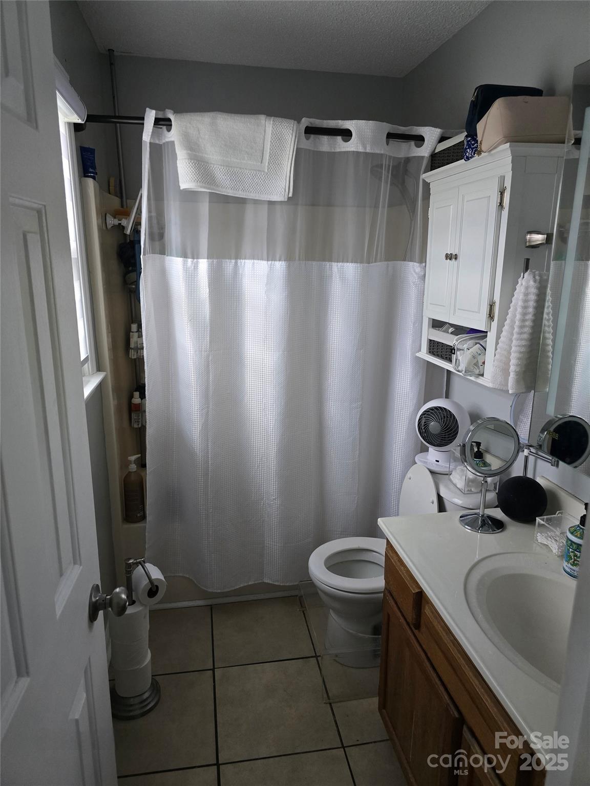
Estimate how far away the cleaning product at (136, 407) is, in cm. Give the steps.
Endpoints: (135, 390), (136, 428)
Actual size ≈ 18.8 cm
Size in the image = √((136 − 135)² + (428 − 390)²) = 38 px
Focal length ≈ 520 px
Distance = focal length × actual size / size in the image = 520 × 18.8 / 38 = 257.3 cm
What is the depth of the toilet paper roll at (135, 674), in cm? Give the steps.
Endpoints: (148, 649), (121, 697)
Actual size ≈ 19.3 cm
Size in the image = √((148 − 121)² + (697 − 649)²) = 55 px
Distance = focal length × actual size / size in the image = 520 × 19.3 / 55 = 182.5 cm
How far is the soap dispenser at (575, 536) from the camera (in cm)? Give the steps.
Endpoints: (585, 504), (574, 579)
Actual size ≈ 18.3 cm
Size in the image = √((585 − 574)² + (579 − 504)²) = 76 px
Distance = focal length × actual size / size in the image = 520 × 18.3 / 76 = 125.2 cm
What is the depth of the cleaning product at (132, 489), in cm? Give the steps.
Endpoints: (132, 455), (135, 523)
Actual size ≈ 29.3 cm
Size in the image = √((135 − 132)² + (523 − 455)²) = 68 px
Distance = focal length × actual size / size in the image = 520 × 29.3 / 68 = 224.1 cm
